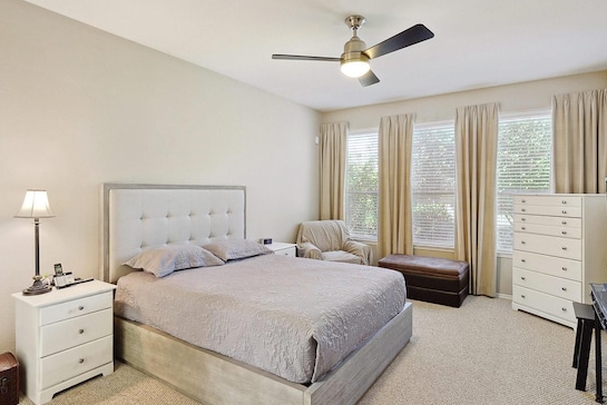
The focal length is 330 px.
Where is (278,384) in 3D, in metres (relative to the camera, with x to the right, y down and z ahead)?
(-0.13, 1.00, 1.85)

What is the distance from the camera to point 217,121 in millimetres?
3976

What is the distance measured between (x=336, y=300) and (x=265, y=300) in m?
0.47

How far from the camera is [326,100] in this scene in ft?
16.7

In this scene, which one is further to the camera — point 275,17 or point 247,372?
point 275,17

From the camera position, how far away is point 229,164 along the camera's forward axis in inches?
164

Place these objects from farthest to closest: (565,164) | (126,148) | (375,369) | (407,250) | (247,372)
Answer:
(407,250)
(565,164)
(126,148)
(375,369)
(247,372)

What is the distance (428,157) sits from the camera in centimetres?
487

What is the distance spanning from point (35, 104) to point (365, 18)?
266 cm

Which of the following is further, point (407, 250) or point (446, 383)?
point (407, 250)

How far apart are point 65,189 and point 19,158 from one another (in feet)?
1.21

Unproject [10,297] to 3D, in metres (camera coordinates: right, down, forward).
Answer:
(-2.14, 0.69, 2.51)

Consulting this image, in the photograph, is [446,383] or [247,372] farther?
[446,383]

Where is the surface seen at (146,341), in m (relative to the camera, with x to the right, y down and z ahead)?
(-1.18, 1.05, 2.56)

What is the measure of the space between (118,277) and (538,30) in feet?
14.0

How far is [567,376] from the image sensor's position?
249 centimetres

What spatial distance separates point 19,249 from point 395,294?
2957 mm

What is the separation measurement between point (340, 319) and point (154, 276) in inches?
66.1

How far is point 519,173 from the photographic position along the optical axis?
4.20 m

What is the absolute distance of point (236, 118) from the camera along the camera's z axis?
4.22 m

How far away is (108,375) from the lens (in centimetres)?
261

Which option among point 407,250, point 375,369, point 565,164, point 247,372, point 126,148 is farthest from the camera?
point 407,250

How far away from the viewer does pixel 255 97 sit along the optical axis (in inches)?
177
